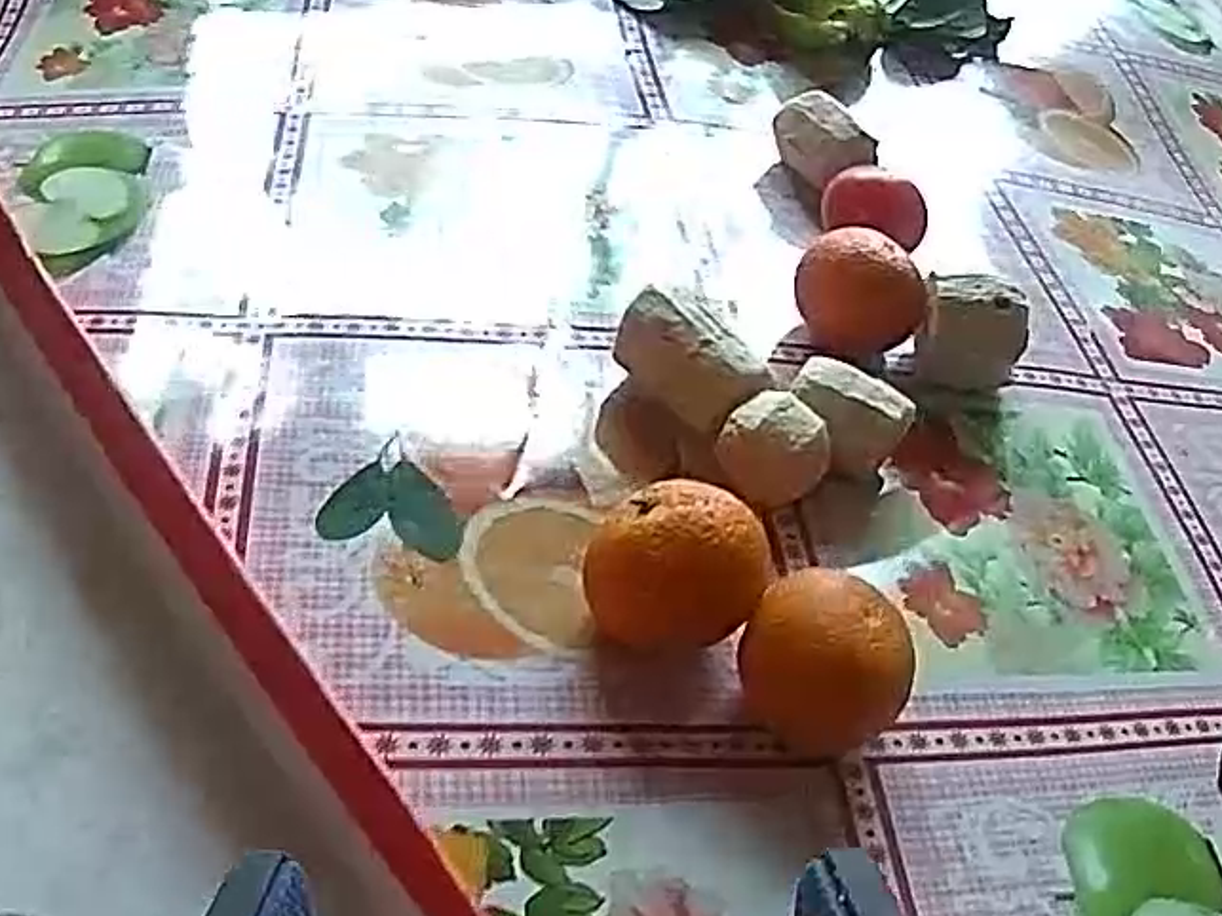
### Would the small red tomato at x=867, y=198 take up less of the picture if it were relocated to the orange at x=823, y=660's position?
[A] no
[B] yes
[A]

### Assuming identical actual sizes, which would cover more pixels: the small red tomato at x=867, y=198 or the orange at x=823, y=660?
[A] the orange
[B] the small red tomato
[A]

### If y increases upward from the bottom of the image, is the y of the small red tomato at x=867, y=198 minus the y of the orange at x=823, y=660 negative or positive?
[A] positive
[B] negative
[A]

